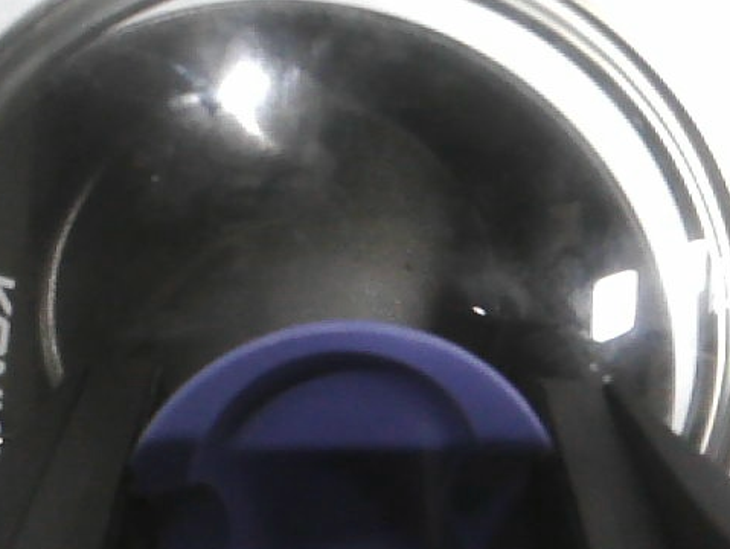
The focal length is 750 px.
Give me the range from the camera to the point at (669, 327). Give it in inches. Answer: About 7.6 in from the camera.
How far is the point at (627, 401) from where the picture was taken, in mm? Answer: About 103 mm from the camera.
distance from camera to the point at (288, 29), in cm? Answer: It's roughly 19.2 cm from the lens.
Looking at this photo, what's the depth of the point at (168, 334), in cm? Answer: The depth is 20.6 cm.
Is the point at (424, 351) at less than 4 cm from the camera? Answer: No
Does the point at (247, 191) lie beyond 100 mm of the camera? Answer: Yes
